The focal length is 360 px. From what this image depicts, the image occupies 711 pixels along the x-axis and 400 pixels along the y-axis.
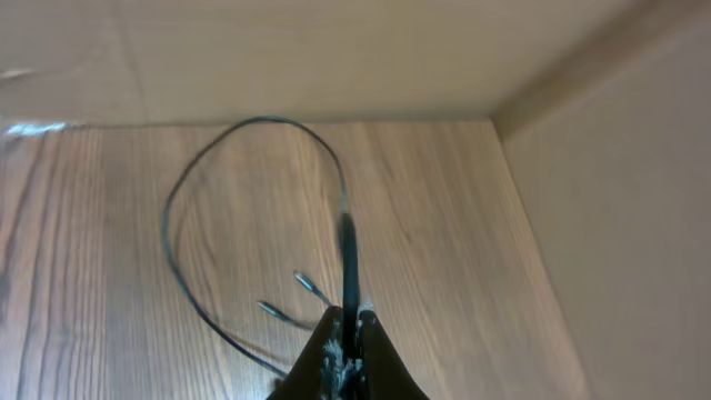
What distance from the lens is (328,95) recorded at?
0.528 m

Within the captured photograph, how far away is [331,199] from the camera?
0.542 m

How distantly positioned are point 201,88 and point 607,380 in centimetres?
73.1

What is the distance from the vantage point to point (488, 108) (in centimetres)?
70.3

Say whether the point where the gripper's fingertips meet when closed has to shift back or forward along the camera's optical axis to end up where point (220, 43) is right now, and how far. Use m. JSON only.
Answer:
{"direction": "forward", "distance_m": 0.288}

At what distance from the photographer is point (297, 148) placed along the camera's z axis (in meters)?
0.552

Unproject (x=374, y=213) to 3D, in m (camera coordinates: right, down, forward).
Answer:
(0.028, 0.020, 0.560)

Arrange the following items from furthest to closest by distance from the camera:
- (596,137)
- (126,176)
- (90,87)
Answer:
(596,137)
(126,176)
(90,87)

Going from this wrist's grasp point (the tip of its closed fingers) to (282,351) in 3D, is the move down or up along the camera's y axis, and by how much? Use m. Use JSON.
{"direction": "down", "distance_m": 0.155}

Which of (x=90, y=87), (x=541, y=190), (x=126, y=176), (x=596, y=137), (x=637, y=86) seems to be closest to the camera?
(x=90, y=87)

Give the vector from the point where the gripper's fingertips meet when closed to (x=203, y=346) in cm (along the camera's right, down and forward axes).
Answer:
(-17.9, 13.7, 32.6)

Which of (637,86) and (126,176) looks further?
(637,86)

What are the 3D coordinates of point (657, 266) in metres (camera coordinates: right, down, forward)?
(0.410, 0.089, 0.488)

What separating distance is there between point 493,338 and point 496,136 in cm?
38.2

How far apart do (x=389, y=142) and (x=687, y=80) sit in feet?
1.303

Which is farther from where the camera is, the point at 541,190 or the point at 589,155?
the point at 541,190

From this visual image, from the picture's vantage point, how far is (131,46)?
0.355m

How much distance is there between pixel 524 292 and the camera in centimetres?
60.9

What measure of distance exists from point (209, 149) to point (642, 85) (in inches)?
23.73

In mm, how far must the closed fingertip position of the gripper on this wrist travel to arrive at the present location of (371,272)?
437

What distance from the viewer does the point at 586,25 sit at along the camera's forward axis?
1.719ft

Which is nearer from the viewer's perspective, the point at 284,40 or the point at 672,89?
the point at 284,40

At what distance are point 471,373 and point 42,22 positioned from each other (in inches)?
25.06

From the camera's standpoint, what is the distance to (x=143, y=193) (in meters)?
0.455

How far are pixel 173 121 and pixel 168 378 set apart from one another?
0.325m

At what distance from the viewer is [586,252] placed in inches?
22.66

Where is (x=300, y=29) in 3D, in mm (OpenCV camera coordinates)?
(-62, -188, 394)
